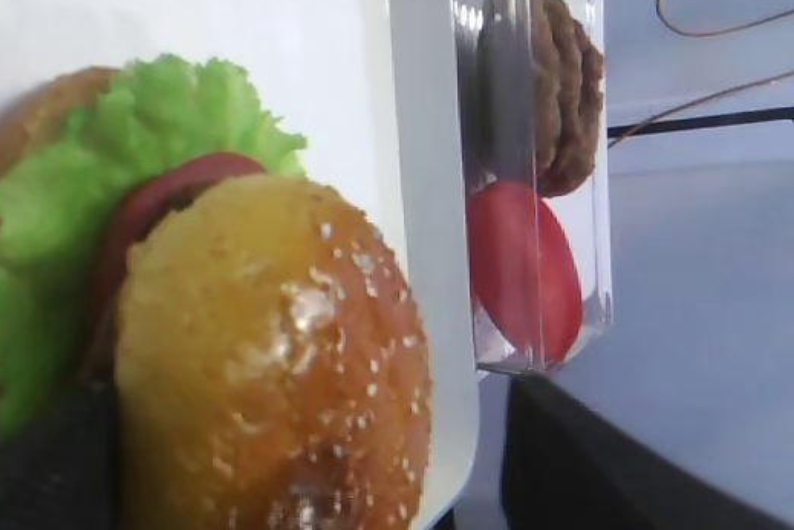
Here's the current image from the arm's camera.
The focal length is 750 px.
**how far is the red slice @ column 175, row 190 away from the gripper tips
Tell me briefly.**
5.6 centimetres.

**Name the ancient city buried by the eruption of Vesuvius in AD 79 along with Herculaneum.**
Pompeii

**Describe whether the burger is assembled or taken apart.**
assembled

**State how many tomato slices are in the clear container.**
There is one tomato slice in the clear container.

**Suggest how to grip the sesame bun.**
gently, without squashing it

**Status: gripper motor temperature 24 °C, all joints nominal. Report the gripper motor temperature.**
The gripper motor temperature is 24 °C.

